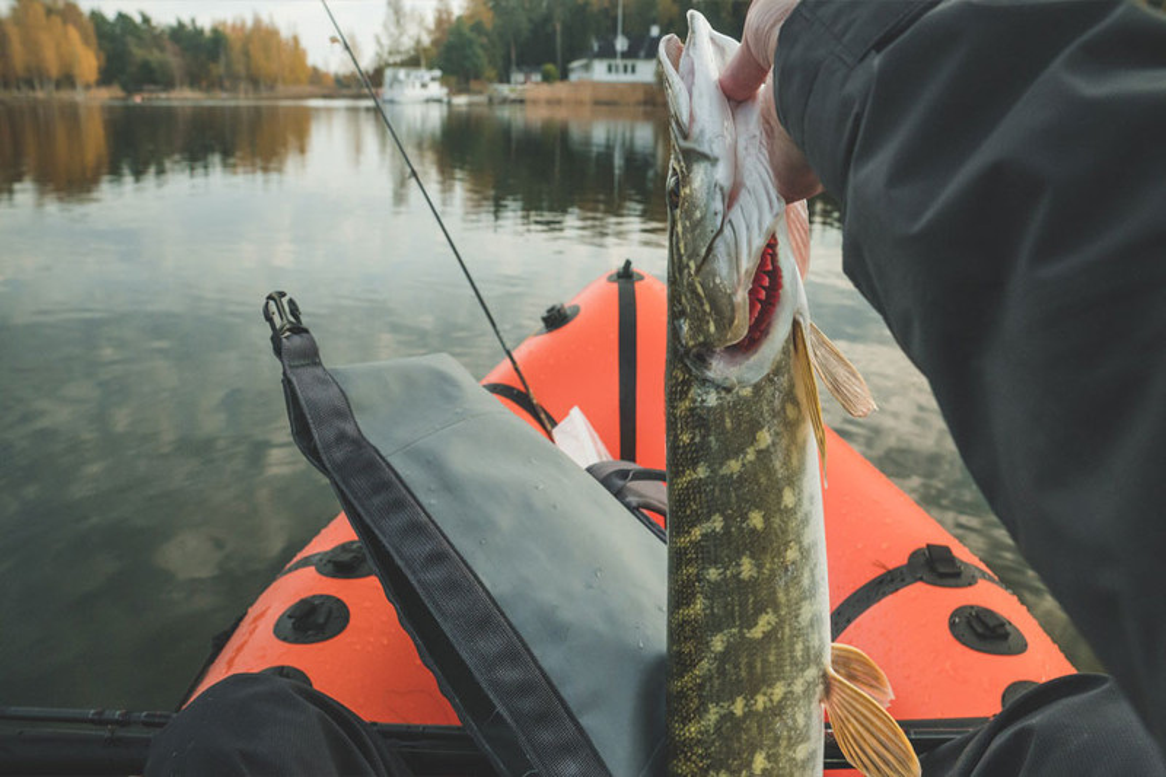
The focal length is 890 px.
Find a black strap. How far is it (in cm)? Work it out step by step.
Position in the image: (435, 583)
Opposite edges: (273, 325), (557, 771)
Apparent size = √((557 − 273)² + (771 − 325)²) = 529 px
True size ≈ 39.2 cm
Depth = focal length × true size / apparent size = 890 × 39.2 / 529 = 66.0 cm
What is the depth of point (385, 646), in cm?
89.6
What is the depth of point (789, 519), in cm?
64.0
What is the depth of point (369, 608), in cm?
93.9
